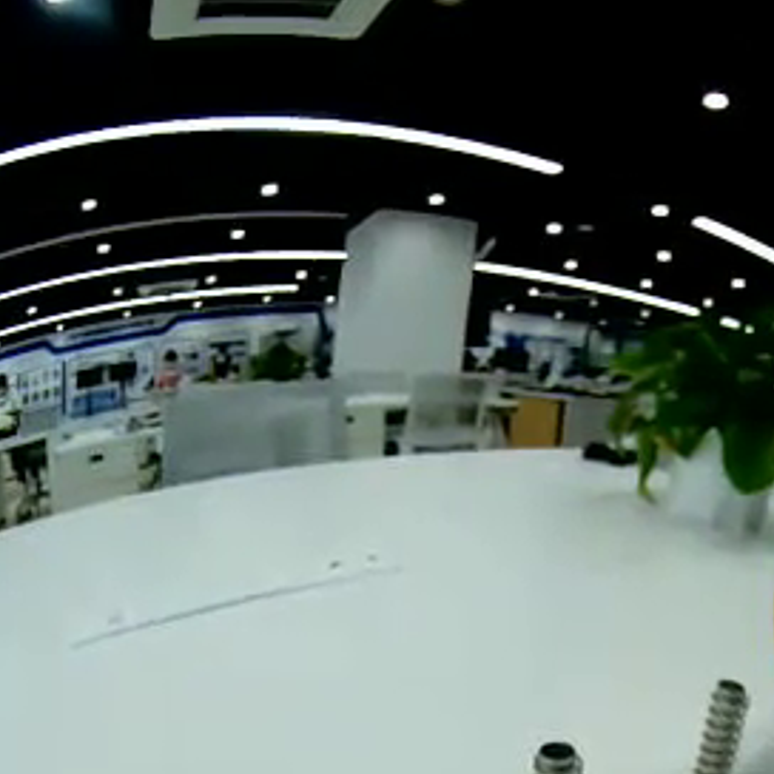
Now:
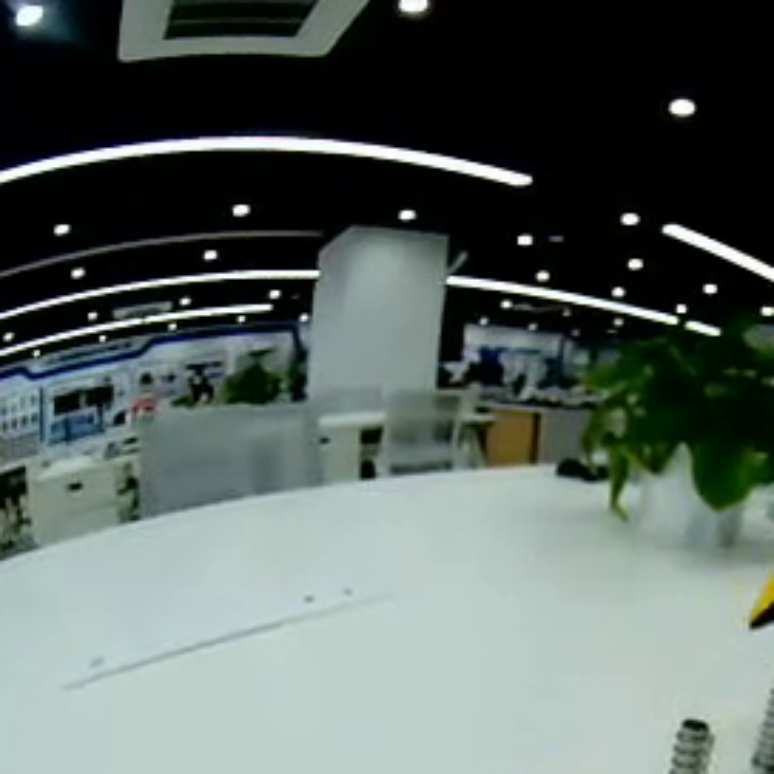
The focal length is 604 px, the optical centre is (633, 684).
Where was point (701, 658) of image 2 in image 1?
[726, 637]
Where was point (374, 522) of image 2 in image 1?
[398, 495]
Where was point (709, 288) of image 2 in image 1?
[738, 283]
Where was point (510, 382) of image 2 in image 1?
[536, 370]
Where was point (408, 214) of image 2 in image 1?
[437, 199]
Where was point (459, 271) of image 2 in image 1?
[487, 258]
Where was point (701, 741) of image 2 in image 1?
[736, 703]
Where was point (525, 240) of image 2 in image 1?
[554, 228]
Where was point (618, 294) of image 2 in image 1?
[646, 286]
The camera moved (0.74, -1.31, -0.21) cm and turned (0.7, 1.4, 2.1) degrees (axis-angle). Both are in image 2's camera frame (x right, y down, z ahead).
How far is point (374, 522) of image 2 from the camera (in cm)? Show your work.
Same point in image 1: (398, 495)
Lens distortion: too large to triangulate
Depth by eye ≈ 71.5 cm
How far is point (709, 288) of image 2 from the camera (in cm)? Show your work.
Same point in image 1: (738, 283)
Lens distortion: too large to triangulate
Depth by eye ≈ 538.0 cm
